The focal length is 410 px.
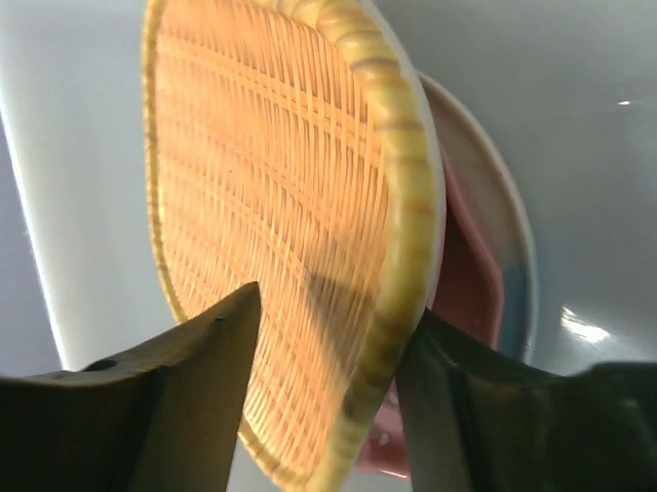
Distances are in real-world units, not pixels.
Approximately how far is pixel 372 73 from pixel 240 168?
0.100m

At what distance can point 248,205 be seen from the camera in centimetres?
18.4

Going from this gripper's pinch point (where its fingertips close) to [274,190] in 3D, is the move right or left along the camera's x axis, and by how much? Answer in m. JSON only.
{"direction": "left", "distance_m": 0.020}

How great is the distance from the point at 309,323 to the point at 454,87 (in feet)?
0.358

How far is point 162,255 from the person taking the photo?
25.9 centimetres

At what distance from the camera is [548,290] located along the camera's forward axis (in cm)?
14.8

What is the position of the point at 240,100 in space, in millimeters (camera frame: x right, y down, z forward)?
(-40, -60, 168)

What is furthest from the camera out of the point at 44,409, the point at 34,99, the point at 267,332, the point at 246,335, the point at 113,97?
the point at 113,97

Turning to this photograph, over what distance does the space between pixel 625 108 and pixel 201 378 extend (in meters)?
0.141

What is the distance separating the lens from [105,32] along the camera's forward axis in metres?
0.262

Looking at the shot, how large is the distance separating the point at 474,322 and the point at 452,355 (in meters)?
0.062

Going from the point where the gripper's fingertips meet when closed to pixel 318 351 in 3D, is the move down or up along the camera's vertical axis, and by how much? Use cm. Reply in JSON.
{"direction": "down", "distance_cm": 2.2}

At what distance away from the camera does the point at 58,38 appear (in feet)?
0.832

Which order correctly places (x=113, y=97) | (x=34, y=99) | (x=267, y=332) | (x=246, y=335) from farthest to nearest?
1. (x=113, y=97)
2. (x=34, y=99)
3. (x=267, y=332)
4. (x=246, y=335)

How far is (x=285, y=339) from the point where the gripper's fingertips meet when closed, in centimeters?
3.5

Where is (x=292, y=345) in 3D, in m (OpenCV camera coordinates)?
(-0.018, 0.042, 0.168)

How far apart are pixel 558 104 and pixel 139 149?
27.9 cm

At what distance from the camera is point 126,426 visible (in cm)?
5.9

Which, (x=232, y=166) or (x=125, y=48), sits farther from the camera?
(x=125, y=48)

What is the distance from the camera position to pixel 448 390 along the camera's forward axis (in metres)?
0.071

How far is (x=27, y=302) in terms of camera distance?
663 mm

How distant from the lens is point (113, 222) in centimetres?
30.0

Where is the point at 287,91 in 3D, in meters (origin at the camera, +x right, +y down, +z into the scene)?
(-0.017, -0.053, 0.141)

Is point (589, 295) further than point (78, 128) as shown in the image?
No

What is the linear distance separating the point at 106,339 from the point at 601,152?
0.340 metres

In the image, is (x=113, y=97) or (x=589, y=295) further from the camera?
(x=113, y=97)

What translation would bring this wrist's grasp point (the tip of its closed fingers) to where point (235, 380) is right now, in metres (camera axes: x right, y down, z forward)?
(-0.024, 0.022, -0.031)
